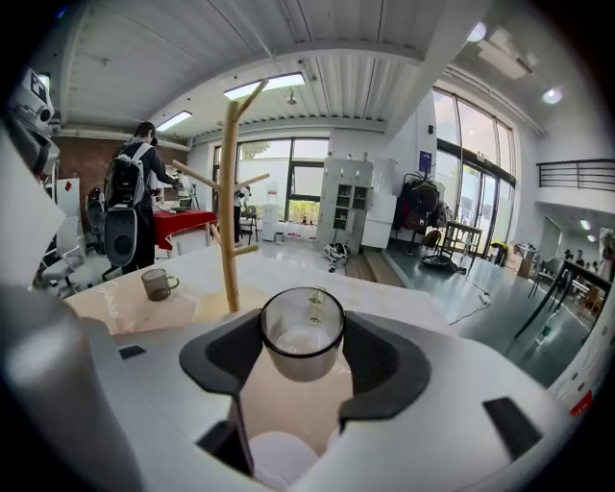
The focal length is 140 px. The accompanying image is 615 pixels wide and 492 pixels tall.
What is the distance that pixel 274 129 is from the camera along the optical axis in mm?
2961

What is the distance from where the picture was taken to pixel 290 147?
3.243 metres

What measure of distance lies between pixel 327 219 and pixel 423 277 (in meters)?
1.903

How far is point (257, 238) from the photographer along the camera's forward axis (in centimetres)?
324.5

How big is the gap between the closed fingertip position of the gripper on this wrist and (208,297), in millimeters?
239

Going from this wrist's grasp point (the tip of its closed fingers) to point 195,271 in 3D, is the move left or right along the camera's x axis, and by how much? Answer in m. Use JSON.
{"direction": "left", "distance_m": 0.300}

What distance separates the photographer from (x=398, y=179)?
2.625m

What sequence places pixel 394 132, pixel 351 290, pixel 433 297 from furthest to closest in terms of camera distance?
pixel 394 132 → pixel 433 297 → pixel 351 290

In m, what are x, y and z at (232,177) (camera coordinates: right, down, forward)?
(-0.099, -0.088, 0.173)

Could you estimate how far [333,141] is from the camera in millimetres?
2771

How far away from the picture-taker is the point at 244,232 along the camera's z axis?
3.559 metres

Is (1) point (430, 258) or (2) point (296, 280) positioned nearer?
(2) point (296, 280)

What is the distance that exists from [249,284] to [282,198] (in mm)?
3584

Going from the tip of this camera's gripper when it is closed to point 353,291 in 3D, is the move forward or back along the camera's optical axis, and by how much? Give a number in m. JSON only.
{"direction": "forward", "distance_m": 0.238}

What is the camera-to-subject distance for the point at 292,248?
3058mm

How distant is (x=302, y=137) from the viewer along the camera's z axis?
3.144 metres

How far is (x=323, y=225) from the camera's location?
286.1 cm

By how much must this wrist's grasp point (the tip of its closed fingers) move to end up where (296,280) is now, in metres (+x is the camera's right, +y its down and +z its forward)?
(-0.017, 0.045, 0.270)

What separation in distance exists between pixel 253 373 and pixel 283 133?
13.194 feet

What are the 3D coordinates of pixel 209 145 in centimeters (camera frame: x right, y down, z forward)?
(-287.5, -293.5, 342.0)

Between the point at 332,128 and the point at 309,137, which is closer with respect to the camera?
the point at 332,128

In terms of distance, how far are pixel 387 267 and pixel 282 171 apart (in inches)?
126.47

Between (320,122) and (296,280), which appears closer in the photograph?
(296,280)

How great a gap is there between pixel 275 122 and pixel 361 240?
3.310m

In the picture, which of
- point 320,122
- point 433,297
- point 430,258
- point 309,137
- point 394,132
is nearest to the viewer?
point 433,297

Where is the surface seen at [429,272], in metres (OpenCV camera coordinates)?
(1.679, 0.402, 1.607)

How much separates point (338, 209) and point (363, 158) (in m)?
1.121
